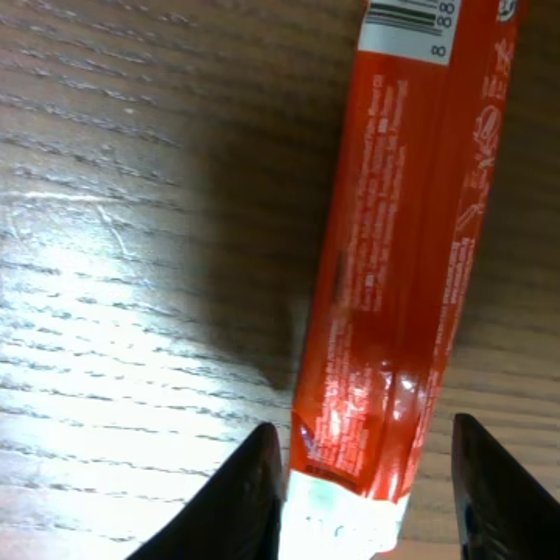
For the arm to point straight at the barcode seen at <411, 25>, its up/down shift in the gripper's own frame is 7 centimetres up.
Relative to the gripper's fingertips, the orange packet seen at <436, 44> is positioned 1 centimetre right, 7 centimetres up and 2 centimetres forward.
The left-right offset of the barcode seen at <411, 25> with respect to the end effector is 1 centimetre right.
